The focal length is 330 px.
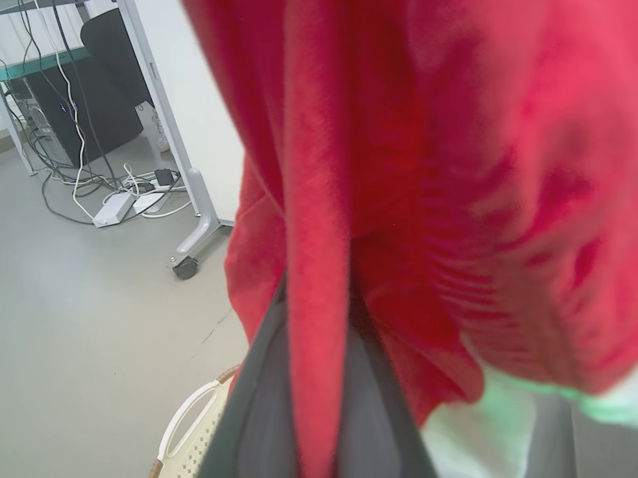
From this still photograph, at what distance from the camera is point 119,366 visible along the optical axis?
2.276 ft

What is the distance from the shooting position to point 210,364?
676 mm

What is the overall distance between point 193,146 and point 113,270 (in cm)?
45.7

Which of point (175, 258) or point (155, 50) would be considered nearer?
point (155, 50)

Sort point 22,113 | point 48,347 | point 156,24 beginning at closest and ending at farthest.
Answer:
point 156,24 < point 48,347 < point 22,113

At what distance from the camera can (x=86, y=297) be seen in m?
0.88

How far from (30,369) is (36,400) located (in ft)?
0.34

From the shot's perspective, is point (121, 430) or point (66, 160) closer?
point (121, 430)

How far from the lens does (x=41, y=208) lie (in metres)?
1.33

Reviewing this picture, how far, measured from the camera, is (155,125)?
5.531 ft

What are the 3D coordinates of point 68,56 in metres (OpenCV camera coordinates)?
(-1.038, -0.755, 1.292)

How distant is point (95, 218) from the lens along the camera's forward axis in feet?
3.87

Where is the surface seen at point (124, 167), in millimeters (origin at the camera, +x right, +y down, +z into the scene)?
(-914, -336, 1510)

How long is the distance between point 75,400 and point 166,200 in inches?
30.99

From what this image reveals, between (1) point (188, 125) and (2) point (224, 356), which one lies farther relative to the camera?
(1) point (188, 125)

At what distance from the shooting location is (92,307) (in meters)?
0.84

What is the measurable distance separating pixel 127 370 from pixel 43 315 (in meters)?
0.37

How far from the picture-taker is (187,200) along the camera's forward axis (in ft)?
4.08

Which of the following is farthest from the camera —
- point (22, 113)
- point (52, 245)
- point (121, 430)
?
point (22, 113)

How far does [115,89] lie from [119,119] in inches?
5.38

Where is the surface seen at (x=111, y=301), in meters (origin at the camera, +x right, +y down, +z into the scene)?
(-0.550, 0.167, 0.854)

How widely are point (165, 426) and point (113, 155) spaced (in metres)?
1.47

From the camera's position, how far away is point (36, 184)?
5.026 ft
